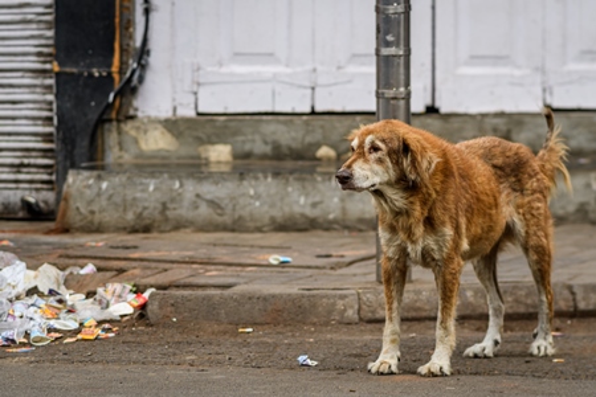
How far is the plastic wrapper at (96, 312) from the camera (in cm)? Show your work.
Opposite edges: (77, 318), (119, 317)
Real size ≈ 26.0 cm
Size in the image = √((119 − 77)² + (318 − 317)²) = 42 px
Focal length ≈ 2440 px
Distance = focal length × real size ÷ size in the image = 2440 × 26.0 ÷ 42 = 1510.5 cm
